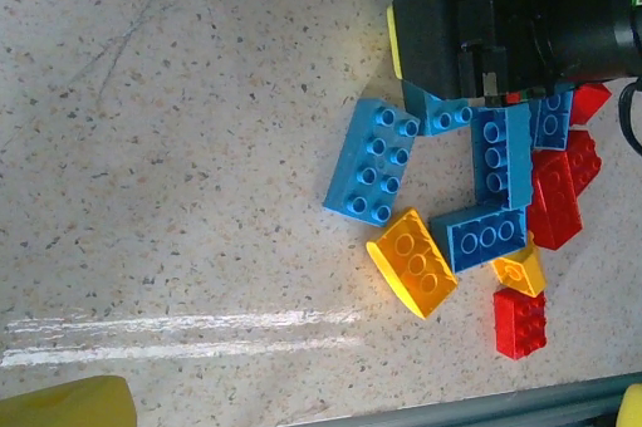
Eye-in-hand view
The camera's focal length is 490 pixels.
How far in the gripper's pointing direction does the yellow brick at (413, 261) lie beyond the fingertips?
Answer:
17.8 centimetres
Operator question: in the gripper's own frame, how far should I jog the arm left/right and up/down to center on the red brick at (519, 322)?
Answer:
10.3 centimetres to the right, 14.4 centimetres down
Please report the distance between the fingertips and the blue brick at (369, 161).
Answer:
18.0 centimetres
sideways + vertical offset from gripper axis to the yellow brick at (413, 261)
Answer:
2.3 centimetres to the right, 7.5 centimetres down
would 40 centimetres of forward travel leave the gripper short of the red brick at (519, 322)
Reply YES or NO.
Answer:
NO
